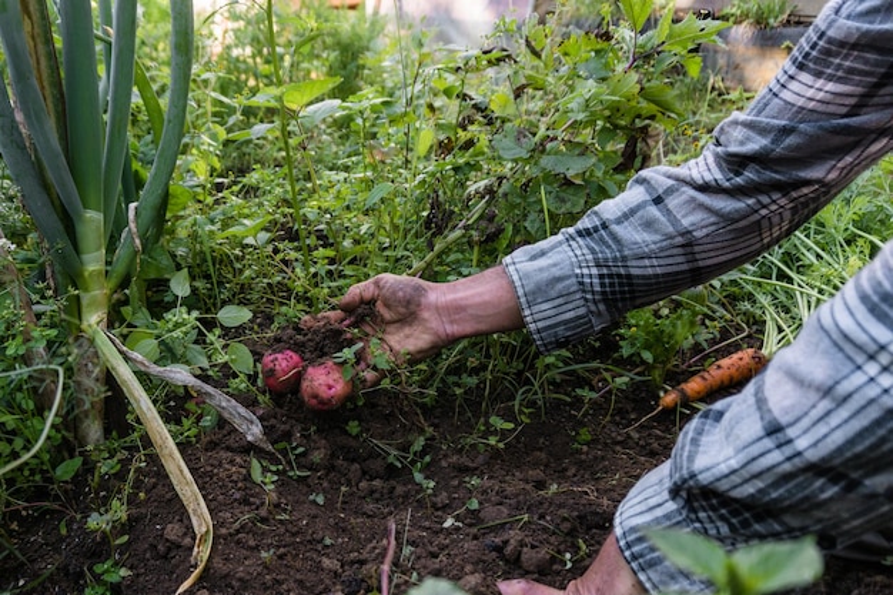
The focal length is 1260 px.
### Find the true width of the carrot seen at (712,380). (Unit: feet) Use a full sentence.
The breadth of the carrot seen at (712,380) is about 0.1 feet.

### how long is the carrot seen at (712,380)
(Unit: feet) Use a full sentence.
The maximum extent of the carrot seen at (712,380) is roughly 0.6 feet.

